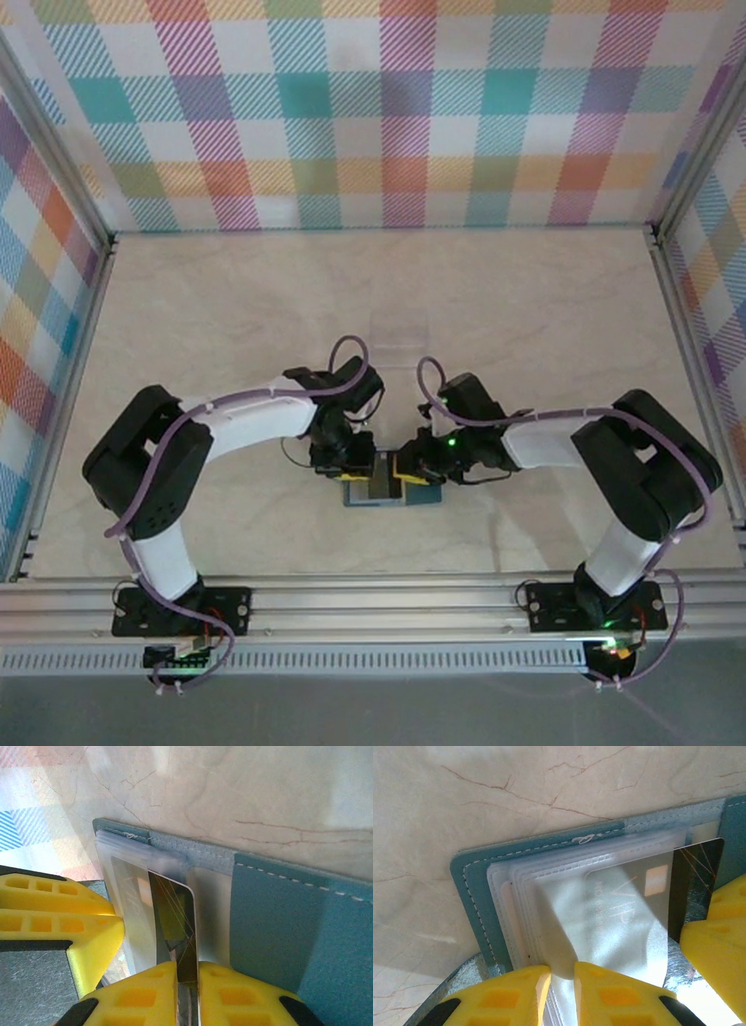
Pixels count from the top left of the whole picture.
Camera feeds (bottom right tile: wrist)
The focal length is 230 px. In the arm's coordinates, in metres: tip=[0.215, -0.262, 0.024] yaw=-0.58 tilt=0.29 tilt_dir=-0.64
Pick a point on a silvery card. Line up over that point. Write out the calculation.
Silvery card: at (623, 915)
Going straight down, the gripper lands at: (558, 973)
Gap right in the picture ≈ 0.025 m
Gap up in the picture ≈ 0.024 m
Picture right, in the arm's axes = (cos(yaw), sin(yaw)) = (cos(-0.58), sin(-0.58)) = (0.836, -0.548)
Picture up, in the arm's axes = (-sin(yaw), cos(yaw)) = (0.548, 0.836)
Move = gap right × picture right + gap up × picture up = 0.025 × (0.836, -0.548) + 0.024 × (0.548, 0.836) = (0.034, 0.006) m
New position = tip + move = (0.215, -0.262) + (0.034, 0.006) = (0.249, -0.256) m
Distance to move = √(0.034² + 0.006²) = 0.035 m
Lined up already (within 0.02 m)? 0.035 ≥ 0.02, so no
